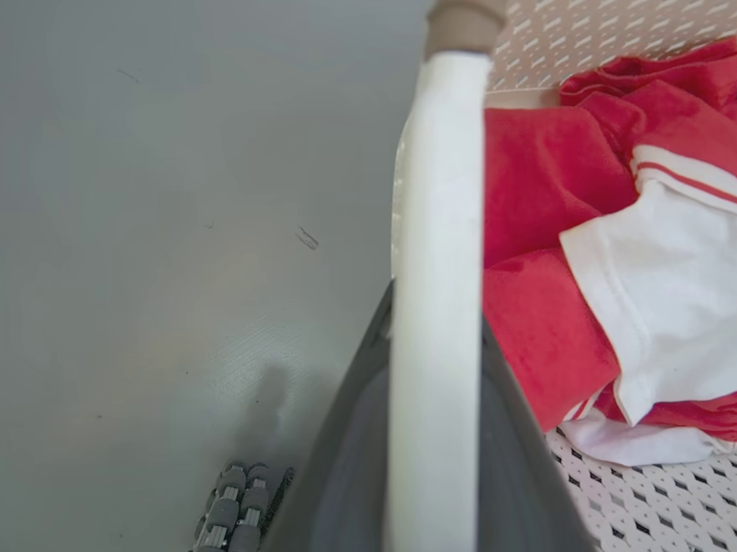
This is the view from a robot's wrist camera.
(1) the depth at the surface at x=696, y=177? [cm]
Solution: About 13.1 cm
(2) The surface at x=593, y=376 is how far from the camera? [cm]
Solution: About 13.8 cm
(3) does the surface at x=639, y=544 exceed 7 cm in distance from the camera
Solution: Yes
